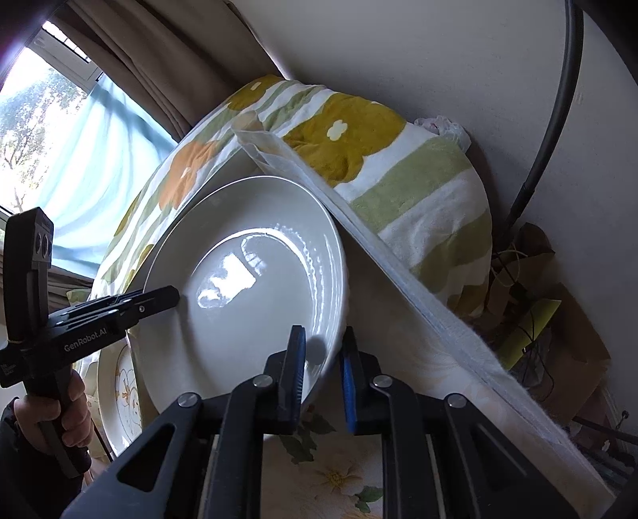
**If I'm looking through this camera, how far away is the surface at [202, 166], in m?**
0.631

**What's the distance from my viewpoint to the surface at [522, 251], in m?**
0.430

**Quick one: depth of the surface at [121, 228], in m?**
0.808

